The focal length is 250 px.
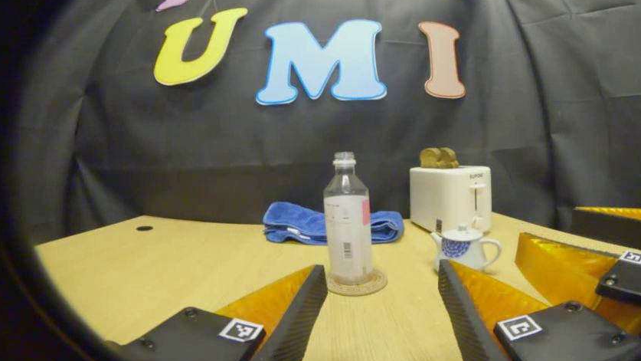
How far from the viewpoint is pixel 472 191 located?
0.46m

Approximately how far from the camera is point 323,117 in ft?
2.25

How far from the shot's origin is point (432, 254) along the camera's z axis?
1.459ft

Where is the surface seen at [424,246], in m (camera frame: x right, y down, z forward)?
(0.226, 0.174, 0.497)

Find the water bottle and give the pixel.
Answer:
[348,221]

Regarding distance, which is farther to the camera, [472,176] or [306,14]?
[306,14]

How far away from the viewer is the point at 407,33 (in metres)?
0.63

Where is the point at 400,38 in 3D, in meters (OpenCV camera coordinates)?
(0.233, -0.520, 0.635)

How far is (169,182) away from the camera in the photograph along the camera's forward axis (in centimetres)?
77.3

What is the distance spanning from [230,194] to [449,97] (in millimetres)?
762

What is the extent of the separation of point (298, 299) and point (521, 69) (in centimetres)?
100.8

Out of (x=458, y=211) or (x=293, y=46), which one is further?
(x=293, y=46)

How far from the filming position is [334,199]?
35.1 centimetres

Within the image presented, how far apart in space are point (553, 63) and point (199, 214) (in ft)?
4.50

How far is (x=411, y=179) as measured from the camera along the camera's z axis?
2.134ft

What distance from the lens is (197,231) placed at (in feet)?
2.27

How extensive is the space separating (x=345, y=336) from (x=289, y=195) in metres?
0.52
